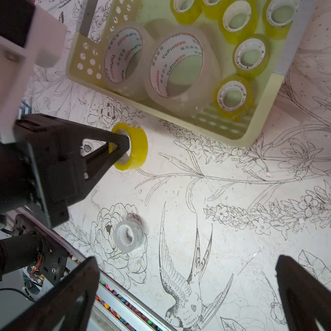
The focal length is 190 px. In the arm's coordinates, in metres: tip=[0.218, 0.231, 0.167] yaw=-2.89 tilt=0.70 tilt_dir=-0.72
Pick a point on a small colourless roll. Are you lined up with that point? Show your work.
Small colourless roll: pixel (136, 242)
Where the gripper would land if lowered straight down: (242, 217)
Error right in the image ~ -0.159 m
Error up in the image ~ -0.045 m
Image right, in the arm's axes = (cos(yaw), sin(yaw)) = (cos(-2.89), sin(-2.89)) = (-0.969, -0.249)
Image up, in the arm's axes = (-sin(yaw), cos(yaw)) = (0.249, -0.969)
Move = error right * image right + error up * image up = -0.159 * (-0.969, -0.249) + (-0.045) * (0.249, -0.969) = (0.143, 0.083) m
New position = tip + move = (0.218, 0.231) + (0.143, 0.083) = (0.361, 0.314) m
Distance to move = sqrt(0.143**2 + 0.083**2) = 0.165 m
Lined up (within 0.02 m)? 0.165 >= 0.02, so no
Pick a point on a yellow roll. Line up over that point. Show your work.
Yellow roll: pixel (138, 149)
Where the gripper would land if lowered straight down: (242, 217)
Error right in the image ~ -0.094 m
Error up in the image ~ 0.075 m
Image right, in the arm's axes = (cos(yaw), sin(yaw)) = (cos(-2.89), sin(-2.89)) = (-0.969, -0.249)
Image up, in the arm's axes = (-sin(yaw), cos(yaw)) = (0.249, -0.969)
Move = error right * image right + error up * image up = -0.094 * (-0.969, -0.249) + 0.075 * (0.249, -0.969) = (0.110, -0.049) m
New position = tip + move = (0.218, 0.231) + (0.110, -0.049) = (0.328, 0.182) m
Distance to move = sqrt(0.110**2 + (-0.049)**2) = 0.120 m
Lined up to begin with (within 0.02 m)? 0.120 >= 0.02, so no
